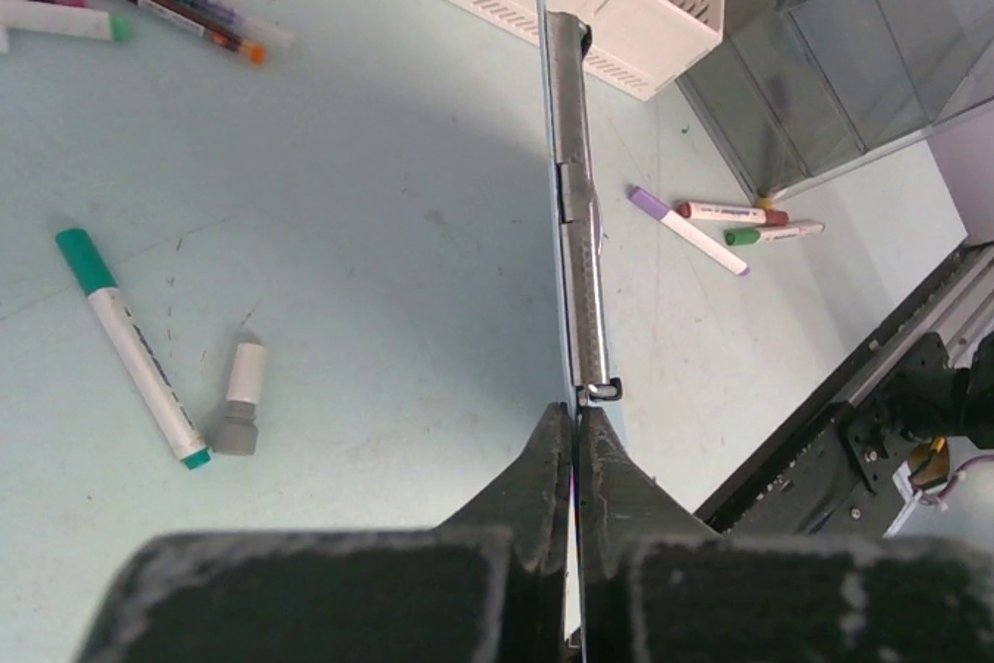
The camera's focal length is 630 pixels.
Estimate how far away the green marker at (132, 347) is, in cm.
28.7
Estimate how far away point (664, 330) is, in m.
0.475
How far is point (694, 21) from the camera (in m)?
0.415
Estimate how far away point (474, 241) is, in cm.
40.3
